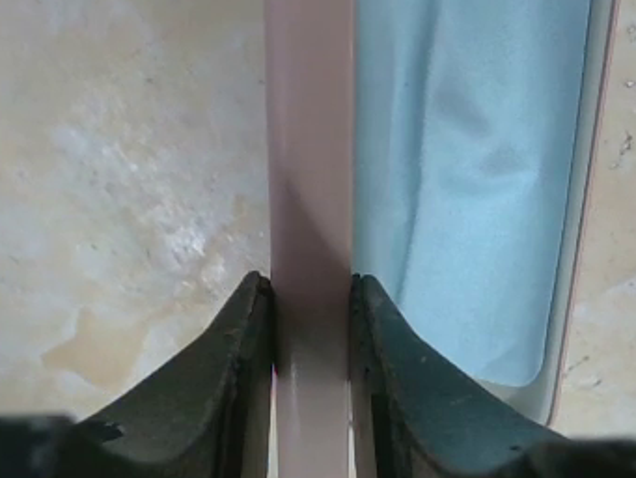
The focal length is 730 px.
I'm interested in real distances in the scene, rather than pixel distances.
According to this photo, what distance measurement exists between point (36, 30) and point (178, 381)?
0.516 ft

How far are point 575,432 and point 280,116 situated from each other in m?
0.200

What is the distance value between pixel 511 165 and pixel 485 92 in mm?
23

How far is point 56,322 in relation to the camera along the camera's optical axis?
0.846 ft

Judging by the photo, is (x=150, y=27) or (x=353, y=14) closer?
(x=353, y=14)

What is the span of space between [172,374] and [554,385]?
16.9 centimetres

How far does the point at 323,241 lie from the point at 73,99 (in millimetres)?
122

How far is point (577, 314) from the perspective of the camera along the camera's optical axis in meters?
0.251

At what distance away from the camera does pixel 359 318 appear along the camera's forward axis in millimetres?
129

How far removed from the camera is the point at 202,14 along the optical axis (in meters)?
0.208

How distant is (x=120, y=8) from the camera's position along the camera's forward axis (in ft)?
0.682

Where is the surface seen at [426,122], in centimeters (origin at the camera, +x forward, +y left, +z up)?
(19.5, -2.9, 3.1)

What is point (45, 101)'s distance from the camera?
0.726ft

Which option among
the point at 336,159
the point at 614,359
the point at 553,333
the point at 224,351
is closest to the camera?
the point at 224,351

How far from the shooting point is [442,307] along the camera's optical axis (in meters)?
0.220

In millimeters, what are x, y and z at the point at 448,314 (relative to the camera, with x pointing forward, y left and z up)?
(221, -39, -22)

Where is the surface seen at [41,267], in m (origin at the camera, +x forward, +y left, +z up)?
(0.248, 0.094, -0.010)

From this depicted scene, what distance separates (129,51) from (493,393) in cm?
15.5

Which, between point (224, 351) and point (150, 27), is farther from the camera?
point (150, 27)

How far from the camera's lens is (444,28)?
187 millimetres

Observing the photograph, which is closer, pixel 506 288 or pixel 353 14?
pixel 353 14

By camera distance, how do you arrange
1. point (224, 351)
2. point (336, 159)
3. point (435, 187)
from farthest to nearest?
point (435, 187), point (336, 159), point (224, 351)

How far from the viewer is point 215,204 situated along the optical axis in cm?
23.6
